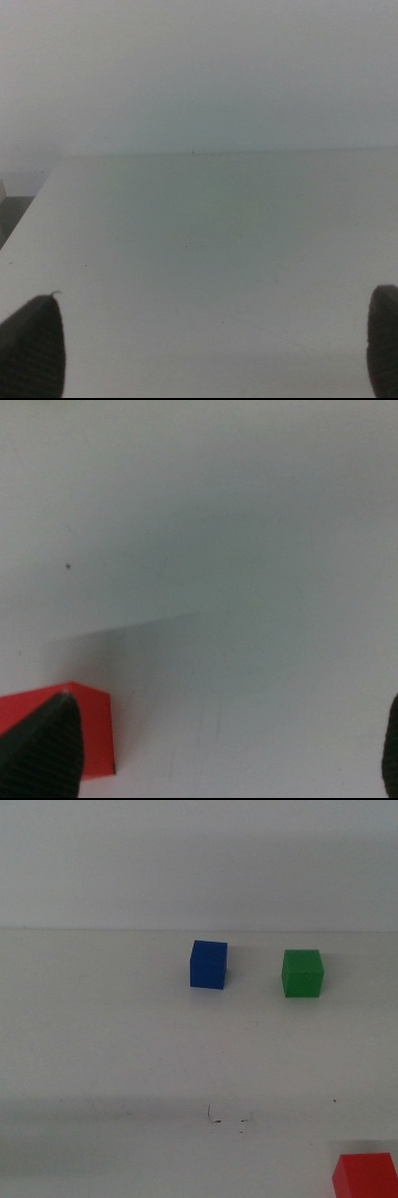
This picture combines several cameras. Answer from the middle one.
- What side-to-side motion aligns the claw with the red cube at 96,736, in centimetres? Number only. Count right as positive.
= -6.8
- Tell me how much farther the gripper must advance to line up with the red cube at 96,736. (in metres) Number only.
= 0.142
